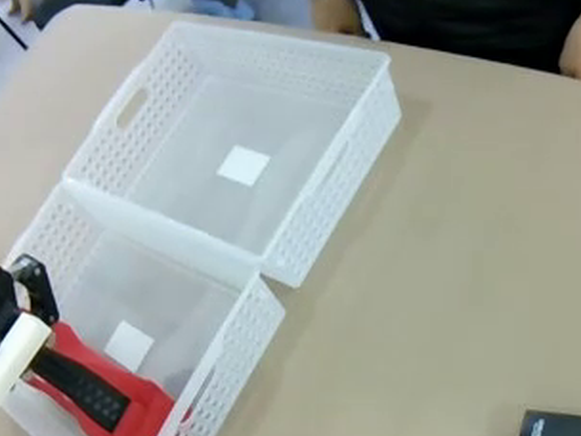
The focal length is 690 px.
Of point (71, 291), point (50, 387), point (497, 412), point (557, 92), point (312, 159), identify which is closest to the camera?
point (497, 412)

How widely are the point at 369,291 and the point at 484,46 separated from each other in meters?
0.34

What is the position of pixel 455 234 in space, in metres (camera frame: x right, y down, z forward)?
(0.132, 0.012, 0.548)

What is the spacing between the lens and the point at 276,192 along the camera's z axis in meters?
0.65

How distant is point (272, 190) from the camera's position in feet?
2.16

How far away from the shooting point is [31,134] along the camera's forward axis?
35.90 inches

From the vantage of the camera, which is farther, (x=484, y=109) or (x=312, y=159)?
(x=312, y=159)

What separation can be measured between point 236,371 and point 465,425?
188 millimetres

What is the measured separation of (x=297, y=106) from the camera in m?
0.70

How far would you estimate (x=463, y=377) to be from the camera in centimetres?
48.5

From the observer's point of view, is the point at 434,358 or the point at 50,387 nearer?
the point at 434,358

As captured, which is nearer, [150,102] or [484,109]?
[484,109]

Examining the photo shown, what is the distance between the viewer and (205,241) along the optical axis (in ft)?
1.84

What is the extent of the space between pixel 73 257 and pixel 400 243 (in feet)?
1.17

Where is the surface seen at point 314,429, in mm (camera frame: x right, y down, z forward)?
(17, 162, 517)

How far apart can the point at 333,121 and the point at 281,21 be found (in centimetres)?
175.8

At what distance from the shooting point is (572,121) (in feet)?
1.81

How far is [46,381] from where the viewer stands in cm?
51.2

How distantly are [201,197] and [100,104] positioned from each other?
26.6cm

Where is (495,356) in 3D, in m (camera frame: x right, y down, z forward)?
(0.149, 0.100, 0.482)

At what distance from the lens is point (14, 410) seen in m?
0.57

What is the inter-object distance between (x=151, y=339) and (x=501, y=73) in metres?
0.41

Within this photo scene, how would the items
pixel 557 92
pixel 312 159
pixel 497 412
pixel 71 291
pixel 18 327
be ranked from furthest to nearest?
pixel 71 291
pixel 312 159
pixel 557 92
pixel 497 412
pixel 18 327
